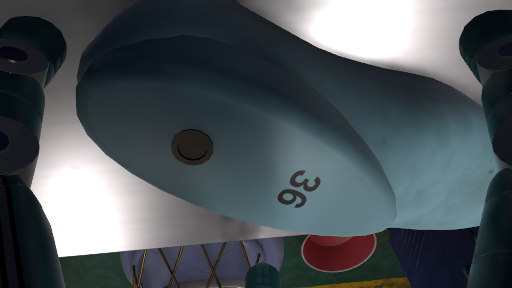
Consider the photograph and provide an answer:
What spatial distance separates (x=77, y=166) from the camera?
19.6cm

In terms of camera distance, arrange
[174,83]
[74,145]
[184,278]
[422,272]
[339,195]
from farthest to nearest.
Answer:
[184,278] > [422,272] > [74,145] > [339,195] > [174,83]

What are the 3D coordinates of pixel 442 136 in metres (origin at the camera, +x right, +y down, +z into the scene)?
(0.078, -0.003, 0.147)

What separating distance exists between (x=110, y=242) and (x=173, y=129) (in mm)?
163

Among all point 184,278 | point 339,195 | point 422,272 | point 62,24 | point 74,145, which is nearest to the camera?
point 339,195

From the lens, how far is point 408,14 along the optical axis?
0.16m

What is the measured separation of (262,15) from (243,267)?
1.14m

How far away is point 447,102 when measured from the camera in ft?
0.51

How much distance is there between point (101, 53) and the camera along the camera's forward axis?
0.334 ft

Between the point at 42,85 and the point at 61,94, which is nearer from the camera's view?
the point at 42,85

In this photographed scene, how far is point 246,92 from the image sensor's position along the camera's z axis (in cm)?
9.7

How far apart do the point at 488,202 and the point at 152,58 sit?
8.5 cm

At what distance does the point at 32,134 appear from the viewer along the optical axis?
74 mm

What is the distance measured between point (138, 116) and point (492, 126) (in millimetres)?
88

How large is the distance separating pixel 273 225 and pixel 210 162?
0.03 metres

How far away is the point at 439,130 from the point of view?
14.5 cm

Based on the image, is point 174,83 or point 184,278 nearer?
point 174,83

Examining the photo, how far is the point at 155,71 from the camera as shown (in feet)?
0.30

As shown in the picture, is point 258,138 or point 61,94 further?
point 61,94

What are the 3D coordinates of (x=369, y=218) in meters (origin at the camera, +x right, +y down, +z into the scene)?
(0.040, 0.026, 0.123)

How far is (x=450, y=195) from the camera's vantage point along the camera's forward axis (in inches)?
6.86

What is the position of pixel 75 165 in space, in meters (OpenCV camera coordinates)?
(-0.101, 0.012, 0.196)
